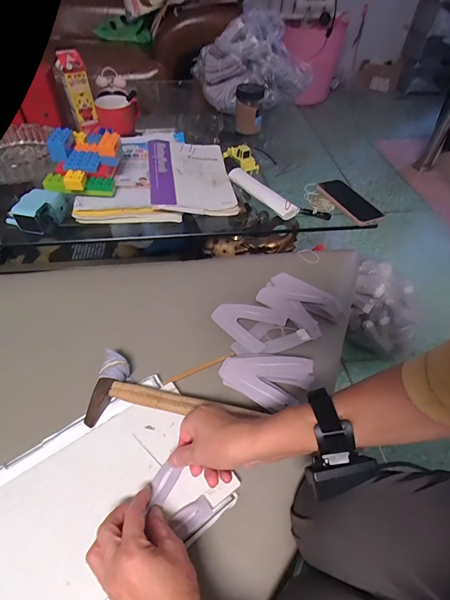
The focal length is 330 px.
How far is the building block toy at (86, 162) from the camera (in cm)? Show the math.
Endpoints: (48, 151), (121, 151)
Actual size ≈ 15.3 cm
Size in the image = 121 - 48 = 73 px
Depth = focal length · actual size / size in the image = 330 · 15.3 / 73 = 69.2 cm
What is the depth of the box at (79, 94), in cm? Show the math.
Endpoints: (61, 49), (91, 128)
Actual size ≈ 21.7 cm
Size in the image = √((91 - 61)² + (128 - 49)²) = 85 px
Depth = focal length · actual size / size in the image = 330 · 21.7 / 85 = 84.2 cm
